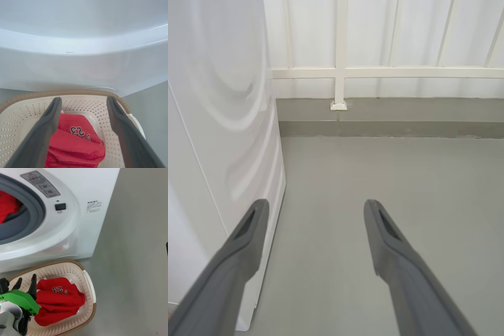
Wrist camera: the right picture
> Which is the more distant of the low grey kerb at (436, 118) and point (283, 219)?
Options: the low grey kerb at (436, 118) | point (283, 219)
the low grey kerb at (436, 118)
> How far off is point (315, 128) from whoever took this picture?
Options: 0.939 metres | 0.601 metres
0.939 metres
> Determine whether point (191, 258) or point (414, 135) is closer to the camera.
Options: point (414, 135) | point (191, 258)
point (191, 258)
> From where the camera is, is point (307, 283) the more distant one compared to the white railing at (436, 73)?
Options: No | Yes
No
